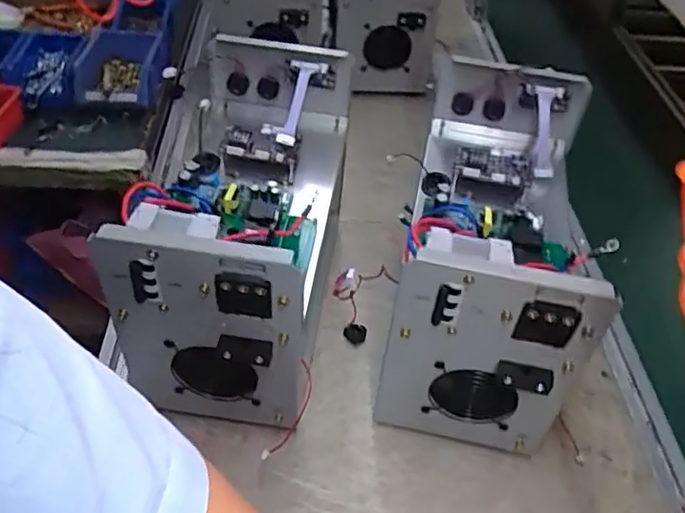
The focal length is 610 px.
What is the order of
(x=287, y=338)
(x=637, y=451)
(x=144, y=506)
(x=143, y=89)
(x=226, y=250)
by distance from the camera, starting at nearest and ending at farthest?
(x=144, y=506) < (x=226, y=250) < (x=287, y=338) < (x=637, y=451) < (x=143, y=89)

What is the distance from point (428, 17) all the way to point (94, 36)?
2.040 feet

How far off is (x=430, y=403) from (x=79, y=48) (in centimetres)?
89.4

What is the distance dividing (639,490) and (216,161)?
606mm

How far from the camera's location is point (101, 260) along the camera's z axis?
52.3cm

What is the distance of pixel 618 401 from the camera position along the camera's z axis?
771 millimetres

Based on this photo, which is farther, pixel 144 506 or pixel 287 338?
pixel 287 338

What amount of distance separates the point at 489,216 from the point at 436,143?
0.762 ft

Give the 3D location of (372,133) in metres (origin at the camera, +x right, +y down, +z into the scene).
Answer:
(0.057, -0.231, 1.152)

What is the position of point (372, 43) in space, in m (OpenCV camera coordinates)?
(0.056, -0.393, 1.131)

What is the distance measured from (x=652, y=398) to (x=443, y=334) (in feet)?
1.213

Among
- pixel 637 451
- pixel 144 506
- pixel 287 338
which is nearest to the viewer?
pixel 144 506

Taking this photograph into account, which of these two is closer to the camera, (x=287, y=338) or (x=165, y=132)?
(x=287, y=338)

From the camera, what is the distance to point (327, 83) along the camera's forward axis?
76.3 cm

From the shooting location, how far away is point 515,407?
61.5 cm

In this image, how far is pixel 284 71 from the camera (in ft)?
2.501

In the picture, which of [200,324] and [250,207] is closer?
[200,324]

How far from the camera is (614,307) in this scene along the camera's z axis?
1.647 feet

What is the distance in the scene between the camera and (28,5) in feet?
4.121

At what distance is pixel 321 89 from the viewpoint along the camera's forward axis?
77.3 cm

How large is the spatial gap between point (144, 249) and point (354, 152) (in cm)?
59.9

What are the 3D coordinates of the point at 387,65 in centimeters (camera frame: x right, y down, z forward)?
(8.5, -35.9, 115.2)

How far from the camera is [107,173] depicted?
0.966m
